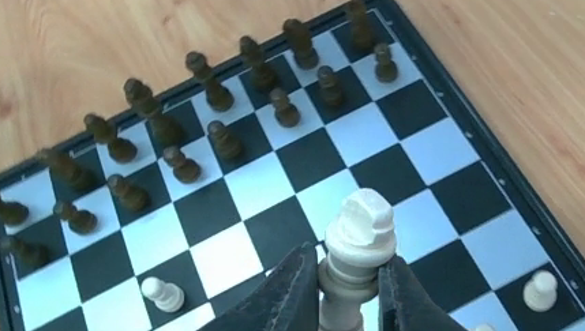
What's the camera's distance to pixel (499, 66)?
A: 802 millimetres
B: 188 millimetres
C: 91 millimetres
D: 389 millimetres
D
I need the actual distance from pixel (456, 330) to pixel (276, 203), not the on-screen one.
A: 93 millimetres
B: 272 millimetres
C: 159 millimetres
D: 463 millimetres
B
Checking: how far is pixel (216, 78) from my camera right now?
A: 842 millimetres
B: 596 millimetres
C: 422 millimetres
C
